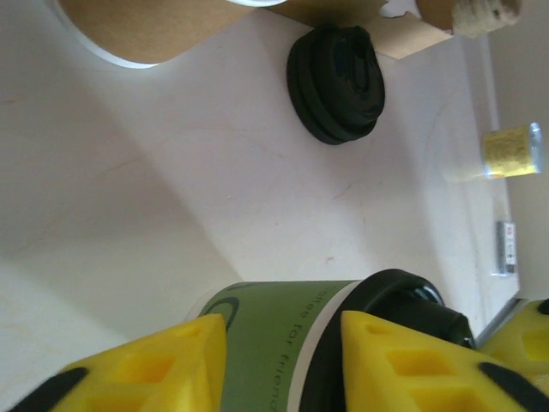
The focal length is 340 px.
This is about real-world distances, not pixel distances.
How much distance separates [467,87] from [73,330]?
552mm

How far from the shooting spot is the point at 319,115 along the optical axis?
0.784ft

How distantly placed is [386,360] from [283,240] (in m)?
0.165

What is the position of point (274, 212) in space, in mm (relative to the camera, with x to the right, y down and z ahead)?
(-1, 5, 226)

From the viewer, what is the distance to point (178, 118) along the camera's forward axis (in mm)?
185

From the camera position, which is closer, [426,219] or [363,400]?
[363,400]

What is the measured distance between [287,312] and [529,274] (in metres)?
0.677

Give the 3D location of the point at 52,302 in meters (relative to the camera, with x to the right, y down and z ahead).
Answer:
(-0.094, 0.041, 0.141)

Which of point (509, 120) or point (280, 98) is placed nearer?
point (280, 98)

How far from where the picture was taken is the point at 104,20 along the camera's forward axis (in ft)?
0.426

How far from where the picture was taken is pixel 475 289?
1.496 feet

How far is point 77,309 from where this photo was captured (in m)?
0.147

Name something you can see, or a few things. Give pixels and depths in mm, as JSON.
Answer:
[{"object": "green coffee cup", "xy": [270, 352], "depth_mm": 121}, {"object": "loose black lid", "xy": [336, 81], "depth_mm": 231}]

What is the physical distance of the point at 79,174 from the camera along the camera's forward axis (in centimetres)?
15.1

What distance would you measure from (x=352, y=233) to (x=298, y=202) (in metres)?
0.066

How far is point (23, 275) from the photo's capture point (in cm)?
13.5

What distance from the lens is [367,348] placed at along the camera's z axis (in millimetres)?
70

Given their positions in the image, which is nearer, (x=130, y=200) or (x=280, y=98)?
(x=130, y=200)
